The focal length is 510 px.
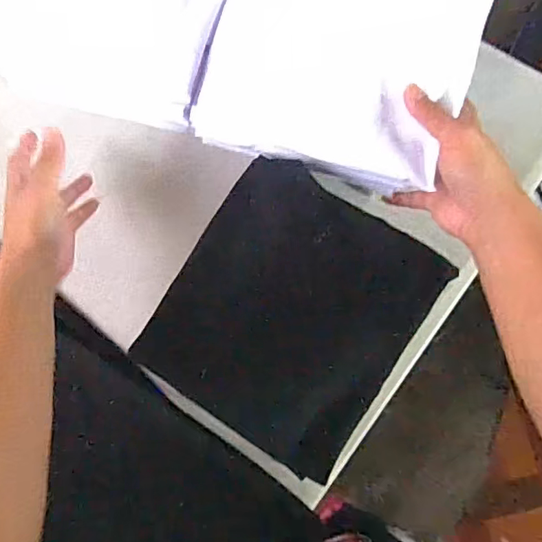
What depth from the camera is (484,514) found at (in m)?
1.41

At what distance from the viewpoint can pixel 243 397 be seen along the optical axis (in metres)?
0.53

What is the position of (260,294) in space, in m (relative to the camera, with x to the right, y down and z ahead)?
(-0.014, 0.021, 0.529)

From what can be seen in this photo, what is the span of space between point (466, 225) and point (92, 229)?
0.37 metres

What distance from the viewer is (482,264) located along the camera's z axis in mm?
435

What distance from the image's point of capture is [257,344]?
0.53 metres

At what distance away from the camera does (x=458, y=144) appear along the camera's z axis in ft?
1.37

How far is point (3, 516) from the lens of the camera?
1.037 ft

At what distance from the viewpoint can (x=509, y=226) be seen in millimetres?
411

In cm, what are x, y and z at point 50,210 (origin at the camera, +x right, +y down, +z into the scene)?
(-18.3, -5.0, 39.9)

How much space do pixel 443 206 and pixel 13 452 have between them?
1.270 feet

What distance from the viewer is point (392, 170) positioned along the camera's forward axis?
18.08 inches

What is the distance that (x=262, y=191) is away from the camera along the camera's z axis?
51.6 centimetres

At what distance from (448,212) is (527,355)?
0.13 metres

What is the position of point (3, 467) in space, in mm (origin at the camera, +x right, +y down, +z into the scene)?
(-179, 130, 330)
